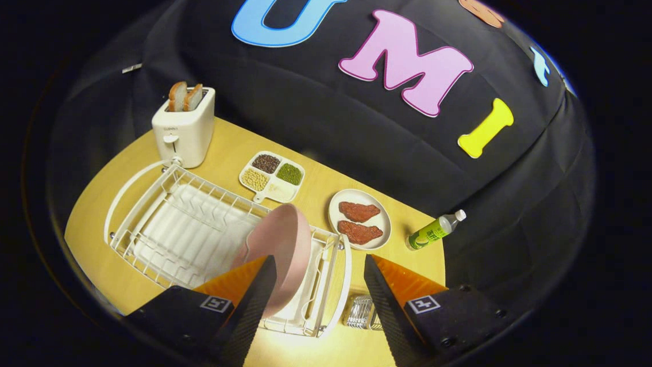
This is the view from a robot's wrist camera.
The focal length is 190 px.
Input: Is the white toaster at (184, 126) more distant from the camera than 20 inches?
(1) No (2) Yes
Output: (1) No
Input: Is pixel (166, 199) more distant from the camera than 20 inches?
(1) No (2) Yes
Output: (1) No
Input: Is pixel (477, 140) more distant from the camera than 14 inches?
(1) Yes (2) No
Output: (1) Yes
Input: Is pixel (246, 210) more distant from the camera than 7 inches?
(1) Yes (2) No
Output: (1) Yes
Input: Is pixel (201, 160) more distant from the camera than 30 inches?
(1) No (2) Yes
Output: (1) No
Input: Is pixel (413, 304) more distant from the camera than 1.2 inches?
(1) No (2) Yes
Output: (2) Yes
